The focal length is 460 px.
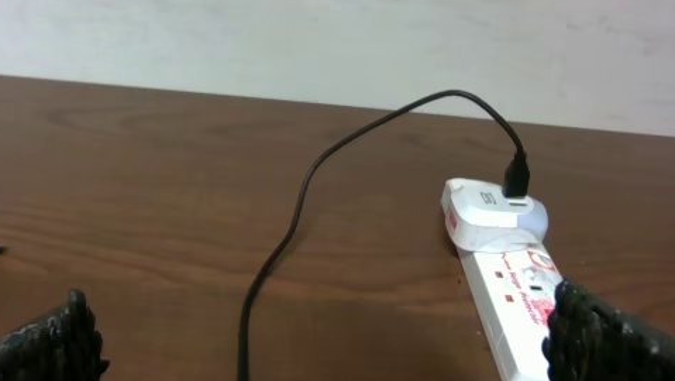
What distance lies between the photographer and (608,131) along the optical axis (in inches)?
25.28

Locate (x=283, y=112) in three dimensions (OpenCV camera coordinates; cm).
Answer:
(-6.9, -10.0, 58.2)

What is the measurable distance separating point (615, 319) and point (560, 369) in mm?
19

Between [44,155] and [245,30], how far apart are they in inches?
10.76

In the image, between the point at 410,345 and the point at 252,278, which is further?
the point at 252,278

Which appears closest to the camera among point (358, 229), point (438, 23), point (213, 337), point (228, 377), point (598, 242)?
point (228, 377)

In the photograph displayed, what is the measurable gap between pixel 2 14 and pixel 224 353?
551 mm

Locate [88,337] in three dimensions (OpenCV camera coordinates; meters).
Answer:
(-0.047, 0.028, 0.085)

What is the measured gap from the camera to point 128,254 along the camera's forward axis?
34.1 centimetres

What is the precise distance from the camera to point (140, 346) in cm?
27.7

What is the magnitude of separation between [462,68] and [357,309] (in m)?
0.392

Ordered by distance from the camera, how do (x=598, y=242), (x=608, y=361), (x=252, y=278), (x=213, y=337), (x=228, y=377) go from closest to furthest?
(x=608, y=361), (x=228, y=377), (x=213, y=337), (x=252, y=278), (x=598, y=242)

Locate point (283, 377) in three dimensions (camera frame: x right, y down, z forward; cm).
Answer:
(-3.2, 11.0, 27.2)

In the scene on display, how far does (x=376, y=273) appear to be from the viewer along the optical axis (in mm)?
353

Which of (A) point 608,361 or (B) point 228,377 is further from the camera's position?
(B) point 228,377

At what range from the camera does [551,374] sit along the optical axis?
98 millimetres

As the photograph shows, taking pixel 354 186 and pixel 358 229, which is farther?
pixel 354 186

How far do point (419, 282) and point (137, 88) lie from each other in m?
0.469

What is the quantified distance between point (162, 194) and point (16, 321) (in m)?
0.158

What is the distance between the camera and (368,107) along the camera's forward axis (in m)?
0.621

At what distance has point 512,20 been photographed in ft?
1.841

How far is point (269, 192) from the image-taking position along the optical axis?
42.8cm

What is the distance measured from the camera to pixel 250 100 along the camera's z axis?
1.976 ft
